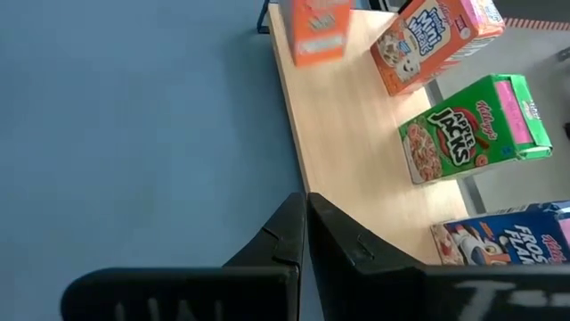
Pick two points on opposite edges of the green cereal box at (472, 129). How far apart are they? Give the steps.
True size ≈ 7.4 cm
Edges: (463, 90), (483, 169)
Size in pixels = √((483 − 463)² + (169 − 90)²) = 81 px
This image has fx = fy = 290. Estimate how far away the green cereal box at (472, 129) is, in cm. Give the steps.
Distance from the camera = focal length × true size ÷ size in pixels = 290 × 7.4 ÷ 81 = 26.5 cm
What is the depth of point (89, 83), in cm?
29.8
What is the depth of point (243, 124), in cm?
33.6
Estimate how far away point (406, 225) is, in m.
0.312
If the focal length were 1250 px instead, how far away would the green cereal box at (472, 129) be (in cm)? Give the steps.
Distance from the camera = focal length × true size ÷ size in pixels = 1250 × 7.4 ÷ 81 = 114.2 cm
